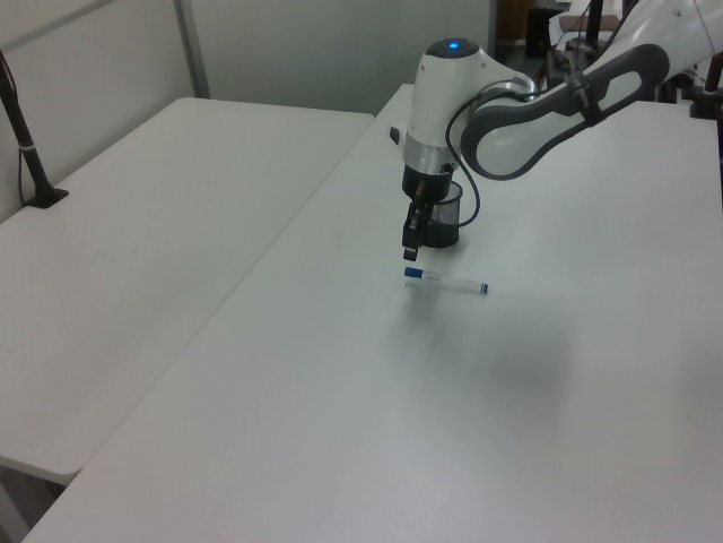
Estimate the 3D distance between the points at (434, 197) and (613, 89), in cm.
30.8
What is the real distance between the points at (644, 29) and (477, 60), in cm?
20.4
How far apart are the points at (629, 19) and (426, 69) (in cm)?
25.3
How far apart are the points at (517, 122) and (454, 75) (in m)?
0.116
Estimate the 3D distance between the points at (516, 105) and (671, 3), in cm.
20.3
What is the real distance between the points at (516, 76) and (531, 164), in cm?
13.7
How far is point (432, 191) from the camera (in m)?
1.024
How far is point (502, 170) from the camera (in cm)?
87.2
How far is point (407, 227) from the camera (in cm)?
103.9
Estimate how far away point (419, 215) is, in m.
1.051
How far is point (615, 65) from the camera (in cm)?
79.8
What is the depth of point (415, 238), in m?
1.052
